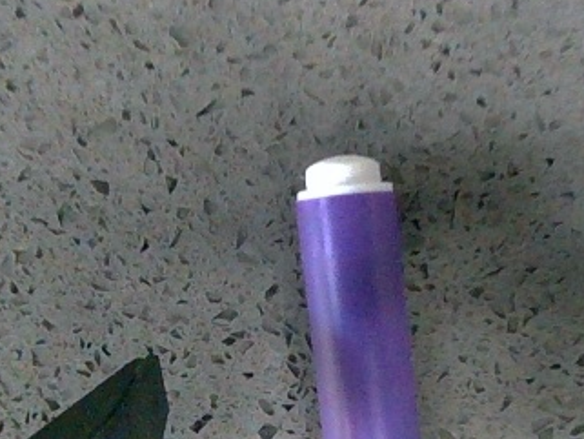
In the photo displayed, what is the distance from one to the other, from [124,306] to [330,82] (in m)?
0.05

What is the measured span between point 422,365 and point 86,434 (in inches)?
2.25

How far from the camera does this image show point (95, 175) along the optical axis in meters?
0.13

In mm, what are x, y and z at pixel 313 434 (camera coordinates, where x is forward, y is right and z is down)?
(121, 4, 36)

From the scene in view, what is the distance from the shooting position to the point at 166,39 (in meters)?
0.12

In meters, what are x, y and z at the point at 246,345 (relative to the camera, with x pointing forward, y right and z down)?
(0.123, -0.007, 0.021)

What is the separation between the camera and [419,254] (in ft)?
0.39

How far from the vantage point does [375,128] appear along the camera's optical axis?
0.12 metres

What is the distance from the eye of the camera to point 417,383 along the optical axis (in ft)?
0.39

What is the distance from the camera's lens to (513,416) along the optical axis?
118 millimetres

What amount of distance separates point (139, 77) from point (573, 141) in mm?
74

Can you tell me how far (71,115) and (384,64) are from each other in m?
0.05

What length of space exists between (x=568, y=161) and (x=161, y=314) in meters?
0.07

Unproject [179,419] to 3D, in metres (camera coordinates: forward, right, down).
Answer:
(0.123, -0.018, 0.033)

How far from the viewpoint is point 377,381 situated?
0.11 meters

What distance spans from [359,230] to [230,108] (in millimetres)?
33

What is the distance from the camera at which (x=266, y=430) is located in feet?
0.40

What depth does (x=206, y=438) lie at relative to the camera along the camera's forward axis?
123 mm
